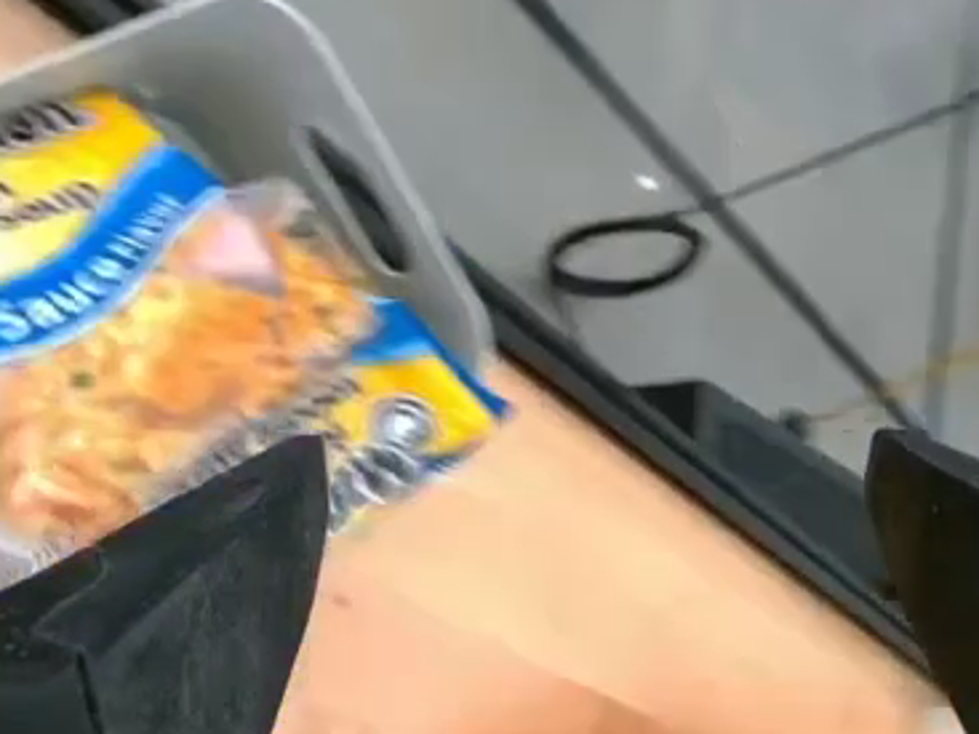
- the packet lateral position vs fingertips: left: 11.1 cm
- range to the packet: 23.1 cm
